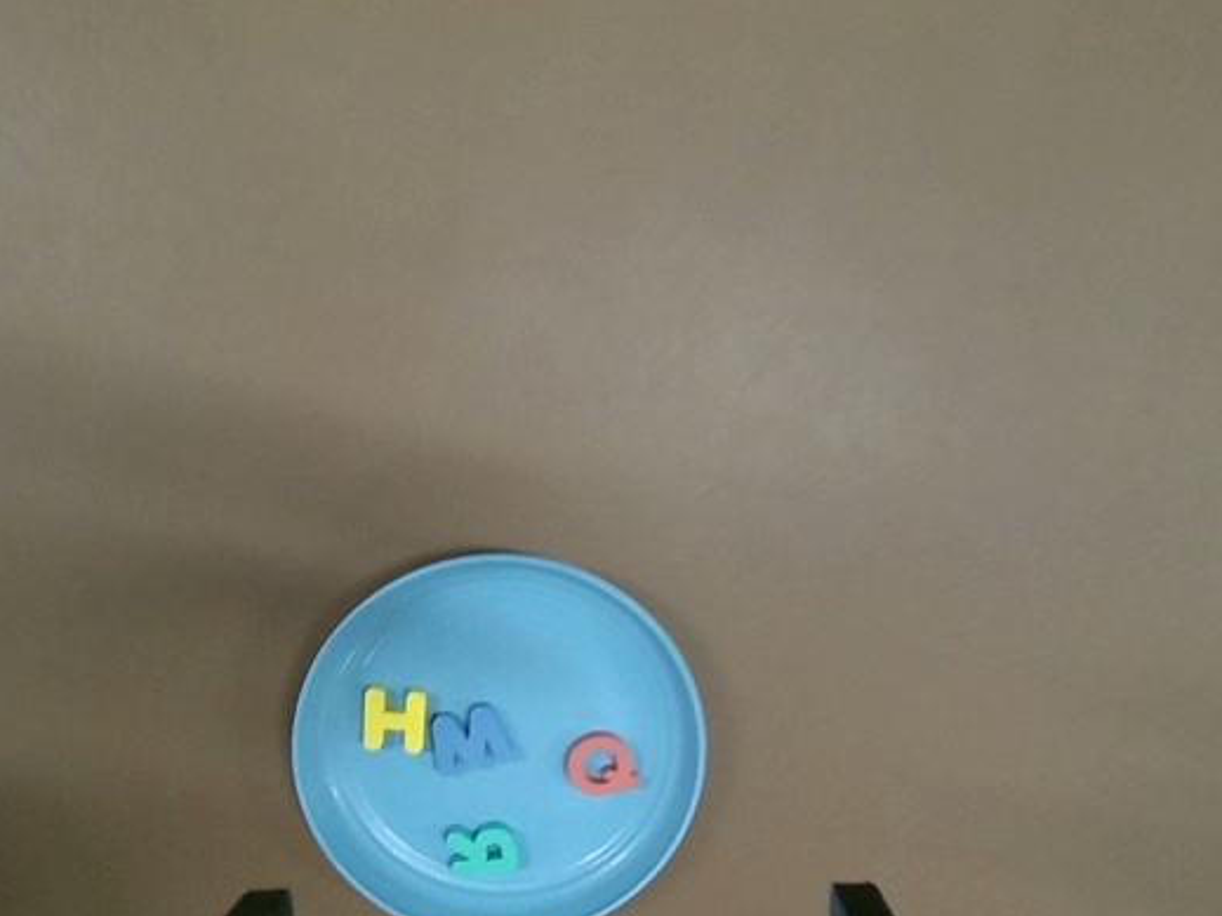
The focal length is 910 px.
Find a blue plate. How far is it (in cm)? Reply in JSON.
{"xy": [502, 738], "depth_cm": 45.0}
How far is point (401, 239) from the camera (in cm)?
41.6
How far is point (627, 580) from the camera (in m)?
0.451
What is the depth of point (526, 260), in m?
0.421
